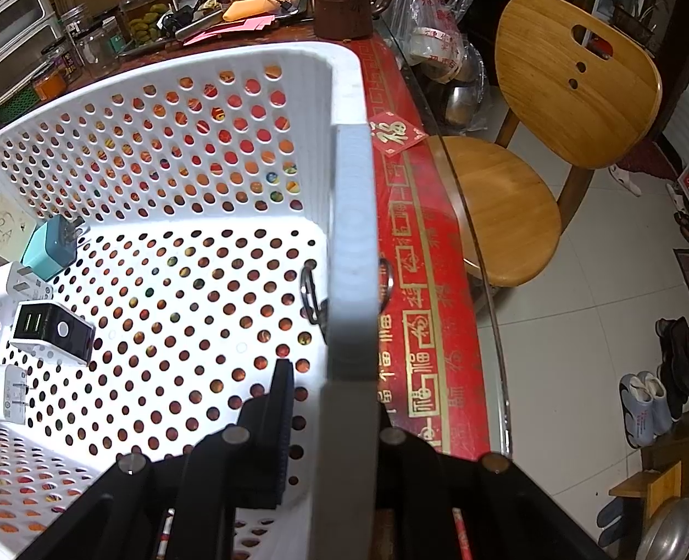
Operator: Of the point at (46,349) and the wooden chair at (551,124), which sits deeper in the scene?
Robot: The wooden chair at (551,124).
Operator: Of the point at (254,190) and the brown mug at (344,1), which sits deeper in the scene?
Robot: The brown mug at (344,1).
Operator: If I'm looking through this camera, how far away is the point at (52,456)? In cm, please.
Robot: 13.0 centimetres.
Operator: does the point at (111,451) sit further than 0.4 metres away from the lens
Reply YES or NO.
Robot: NO.
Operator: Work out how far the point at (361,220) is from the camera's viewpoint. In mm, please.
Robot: 74 millimetres.
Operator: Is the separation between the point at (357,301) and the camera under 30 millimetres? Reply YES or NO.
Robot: NO.
